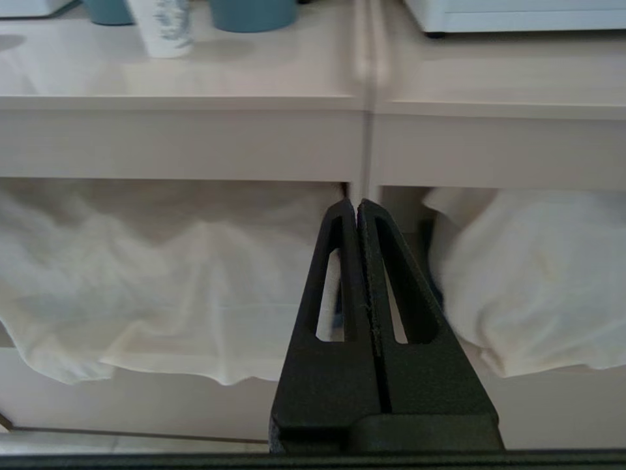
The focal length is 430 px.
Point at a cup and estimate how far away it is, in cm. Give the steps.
Position in the image: (167, 33)
Endpoints: (138, 29), (190, 29)
Apparent size = 190 - 138 = 52 px
True size ≈ 5.5 cm
Distance = focal length × true size / apparent size = 430 × 5.5 / 52 = 45.5 cm
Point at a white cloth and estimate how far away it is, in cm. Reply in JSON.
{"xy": [138, 275], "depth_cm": 73.5}
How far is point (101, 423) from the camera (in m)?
0.992
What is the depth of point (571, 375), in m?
0.728
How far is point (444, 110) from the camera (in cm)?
40.3
